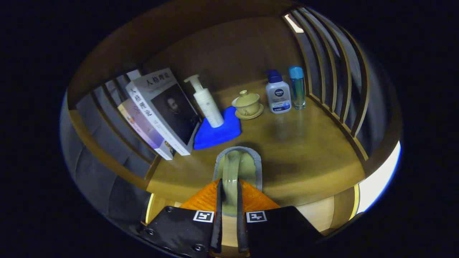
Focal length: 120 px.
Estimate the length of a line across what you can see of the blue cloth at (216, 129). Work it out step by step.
True span ≈ 13.2 cm
Opposite edges: (194, 139), (239, 119)
Apparent span = √((239 − 194)² + (139 − 119)²) = 49 px
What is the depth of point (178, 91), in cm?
30.7
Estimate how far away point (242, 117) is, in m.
0.318
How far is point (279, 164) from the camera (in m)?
0.193
